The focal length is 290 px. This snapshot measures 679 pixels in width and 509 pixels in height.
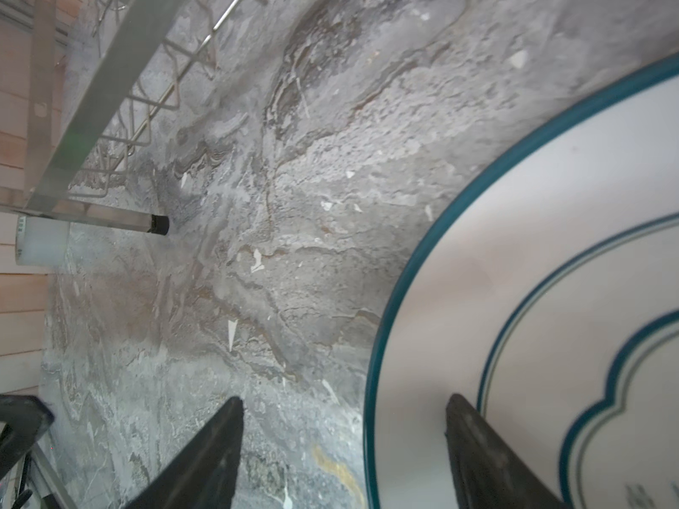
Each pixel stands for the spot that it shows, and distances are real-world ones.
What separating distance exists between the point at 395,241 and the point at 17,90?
0.819m

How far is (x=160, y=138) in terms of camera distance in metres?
0.270

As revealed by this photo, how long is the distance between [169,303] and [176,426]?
0.292ft

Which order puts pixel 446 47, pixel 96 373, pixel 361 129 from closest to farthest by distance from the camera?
1. pixel 446 47
2. pixel 361 129
3. pixel 96 373

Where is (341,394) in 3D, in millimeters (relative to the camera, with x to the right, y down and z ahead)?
(1, 62, 135)

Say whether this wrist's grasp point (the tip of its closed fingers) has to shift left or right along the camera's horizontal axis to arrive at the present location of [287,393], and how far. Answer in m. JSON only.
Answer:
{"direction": "left", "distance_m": 0.028}

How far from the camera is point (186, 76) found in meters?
0.248

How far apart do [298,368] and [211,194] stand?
0.136m

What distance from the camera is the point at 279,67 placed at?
0.175 m

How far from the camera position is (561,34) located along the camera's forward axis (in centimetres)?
9.2

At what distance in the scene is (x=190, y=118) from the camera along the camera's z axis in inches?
9.34

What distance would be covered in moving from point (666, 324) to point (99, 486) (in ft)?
1.521

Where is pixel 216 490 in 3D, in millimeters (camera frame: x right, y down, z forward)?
(-27, 48, 63)

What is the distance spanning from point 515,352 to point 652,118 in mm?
68

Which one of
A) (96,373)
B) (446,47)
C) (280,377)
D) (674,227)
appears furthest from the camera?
(96,373)

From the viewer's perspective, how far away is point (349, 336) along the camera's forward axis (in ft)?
0.443

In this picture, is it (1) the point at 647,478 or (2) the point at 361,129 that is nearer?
(1) the point at 647,478

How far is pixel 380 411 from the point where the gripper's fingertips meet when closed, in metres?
0.019

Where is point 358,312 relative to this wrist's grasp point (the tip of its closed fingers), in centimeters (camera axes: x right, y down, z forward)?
(0.8, -2.4, 3.8)

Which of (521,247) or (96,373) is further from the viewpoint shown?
(96,373)

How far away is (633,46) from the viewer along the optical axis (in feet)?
0.269

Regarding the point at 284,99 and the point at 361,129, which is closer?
the point at 361,129

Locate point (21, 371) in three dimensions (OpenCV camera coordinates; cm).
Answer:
(-58.9, 20.5, 53.8)

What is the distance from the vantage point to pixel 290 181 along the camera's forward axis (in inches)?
6.46

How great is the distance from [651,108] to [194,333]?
253mm

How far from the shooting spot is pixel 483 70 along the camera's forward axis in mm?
106

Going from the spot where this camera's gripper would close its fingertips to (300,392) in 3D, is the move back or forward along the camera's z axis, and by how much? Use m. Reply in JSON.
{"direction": "forward", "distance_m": 0.055}
